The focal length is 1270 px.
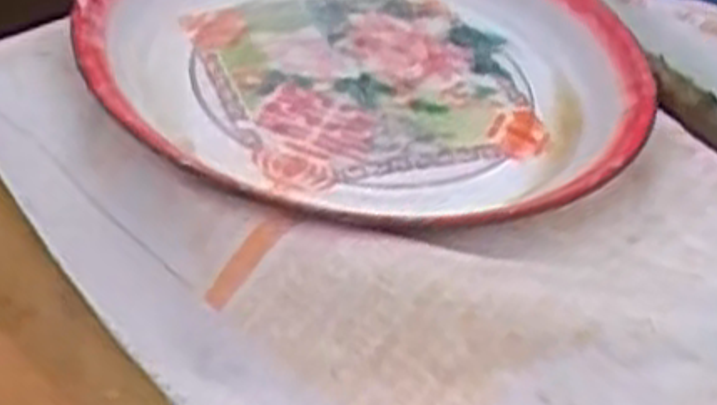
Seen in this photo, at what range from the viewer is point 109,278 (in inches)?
27.45

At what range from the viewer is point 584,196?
748 mm

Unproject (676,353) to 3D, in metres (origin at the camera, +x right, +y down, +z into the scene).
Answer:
(0.159, 0.076, 0.635)

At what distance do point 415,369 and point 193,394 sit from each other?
0.115 metres

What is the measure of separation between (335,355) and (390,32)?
314 millimetres

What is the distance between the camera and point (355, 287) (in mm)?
682

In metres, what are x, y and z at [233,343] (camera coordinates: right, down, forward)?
(-0.066, 0.074, 0.683)

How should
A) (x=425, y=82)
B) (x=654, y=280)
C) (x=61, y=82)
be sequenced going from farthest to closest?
1. (x=425, y=82)
2. (x=61, y=82)
3. (x=654, y=280)

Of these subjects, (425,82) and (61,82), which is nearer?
(61,82)

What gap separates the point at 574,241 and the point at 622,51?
210mm

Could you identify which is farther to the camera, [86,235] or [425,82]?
[425,82]

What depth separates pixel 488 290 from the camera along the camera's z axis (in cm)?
67.8

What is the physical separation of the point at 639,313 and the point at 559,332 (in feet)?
0.140

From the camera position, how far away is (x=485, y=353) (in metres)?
0.661

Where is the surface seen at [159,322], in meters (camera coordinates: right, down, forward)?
(-0.105, 0.063, 0.686)

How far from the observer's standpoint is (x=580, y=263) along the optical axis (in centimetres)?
70.1

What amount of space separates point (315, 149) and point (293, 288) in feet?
0.448

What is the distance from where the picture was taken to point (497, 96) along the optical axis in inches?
34.01

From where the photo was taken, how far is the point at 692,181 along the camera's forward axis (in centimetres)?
77.3

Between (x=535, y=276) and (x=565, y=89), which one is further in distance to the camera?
(x=565, y=89)

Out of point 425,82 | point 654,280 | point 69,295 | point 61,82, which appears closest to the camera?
point 69,295

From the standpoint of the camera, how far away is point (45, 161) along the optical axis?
72.6cm
